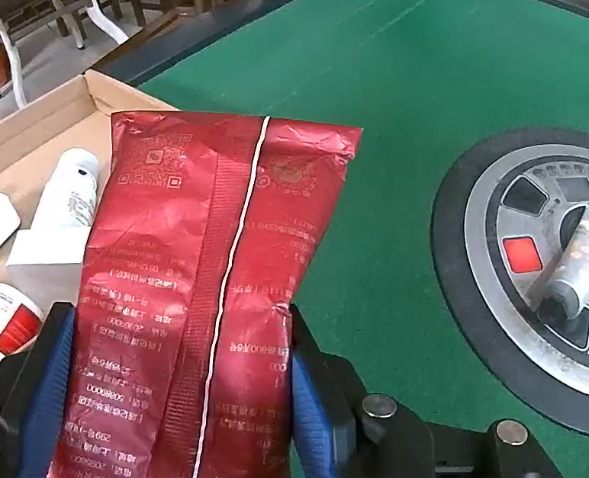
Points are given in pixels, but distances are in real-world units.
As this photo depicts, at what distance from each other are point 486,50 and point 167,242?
407 millimetres

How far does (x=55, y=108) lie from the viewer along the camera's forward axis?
0.341 metres

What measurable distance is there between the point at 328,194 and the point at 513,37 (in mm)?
419

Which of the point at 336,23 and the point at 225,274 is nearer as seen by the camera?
the point at 225,274

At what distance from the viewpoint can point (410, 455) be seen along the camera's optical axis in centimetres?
7.3

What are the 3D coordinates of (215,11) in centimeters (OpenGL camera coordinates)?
(-8.3, 26.6, -50.0)

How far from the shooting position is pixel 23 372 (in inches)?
3.14

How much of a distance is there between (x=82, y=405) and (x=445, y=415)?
0.160m

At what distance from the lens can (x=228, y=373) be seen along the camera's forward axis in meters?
0.104

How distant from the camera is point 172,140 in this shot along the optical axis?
0.430 feet

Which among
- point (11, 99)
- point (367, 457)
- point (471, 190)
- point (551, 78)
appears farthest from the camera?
point (11, 99)

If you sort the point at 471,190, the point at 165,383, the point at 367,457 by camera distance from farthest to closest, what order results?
the point at 471,190
the point at 165,383
the point at 367,457

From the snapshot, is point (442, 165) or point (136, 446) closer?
point (136, 446)

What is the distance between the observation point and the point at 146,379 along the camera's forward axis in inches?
4.02

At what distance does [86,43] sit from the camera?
7.411 feet

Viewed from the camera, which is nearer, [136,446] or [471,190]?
[136,446]

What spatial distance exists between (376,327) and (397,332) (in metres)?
0.011

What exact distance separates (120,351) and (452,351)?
16.7 centimetres

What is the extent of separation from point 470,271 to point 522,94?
201 millimetres

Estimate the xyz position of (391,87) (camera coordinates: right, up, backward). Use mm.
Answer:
(84, 121, -370)

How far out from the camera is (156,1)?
7.903 feet

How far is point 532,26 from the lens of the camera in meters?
0.445

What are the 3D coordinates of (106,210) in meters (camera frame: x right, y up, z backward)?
(-0.051, 0.007, -0.121)
